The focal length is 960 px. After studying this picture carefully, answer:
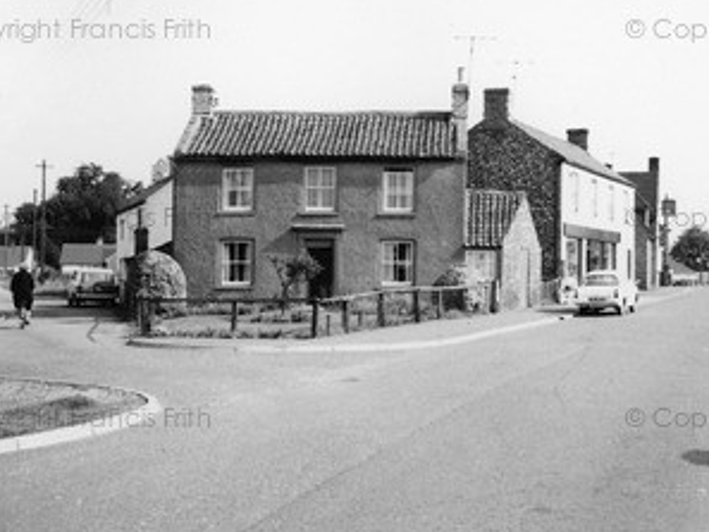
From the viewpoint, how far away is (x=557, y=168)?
40022 millimetres

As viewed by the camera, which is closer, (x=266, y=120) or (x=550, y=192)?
(x=266, y=120)

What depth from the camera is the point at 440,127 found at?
32302 millimetres

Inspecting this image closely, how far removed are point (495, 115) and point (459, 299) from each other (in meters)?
13.6

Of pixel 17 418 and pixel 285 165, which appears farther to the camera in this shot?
pixel 285 165

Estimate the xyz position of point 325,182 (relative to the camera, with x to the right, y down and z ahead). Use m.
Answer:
(-0.92, -2.79, 32.19)

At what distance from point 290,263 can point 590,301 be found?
30.8 ft

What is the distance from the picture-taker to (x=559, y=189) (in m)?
40.0

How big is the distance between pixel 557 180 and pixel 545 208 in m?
1.31

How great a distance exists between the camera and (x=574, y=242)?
42.6m

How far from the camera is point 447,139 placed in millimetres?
31802

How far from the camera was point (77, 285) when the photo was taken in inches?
1671

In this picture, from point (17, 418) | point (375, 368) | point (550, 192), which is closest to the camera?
point (17, 418)

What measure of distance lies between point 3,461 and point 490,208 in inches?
979

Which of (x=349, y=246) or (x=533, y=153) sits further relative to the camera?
(x=533, y=153)

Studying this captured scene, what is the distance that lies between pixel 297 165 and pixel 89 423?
71.6 feet

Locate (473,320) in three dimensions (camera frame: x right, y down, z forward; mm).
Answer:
(3266, 1489, 26160)

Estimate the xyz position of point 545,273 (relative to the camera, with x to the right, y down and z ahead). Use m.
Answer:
(8.05, 0.30, 40.06)

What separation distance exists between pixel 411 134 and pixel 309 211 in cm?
428

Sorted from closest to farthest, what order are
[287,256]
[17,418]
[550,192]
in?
[17,418] < [287,256] < [550,192]

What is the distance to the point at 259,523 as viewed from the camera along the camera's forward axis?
22.9ft

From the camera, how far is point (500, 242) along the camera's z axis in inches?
1234

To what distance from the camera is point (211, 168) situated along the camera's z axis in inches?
1289
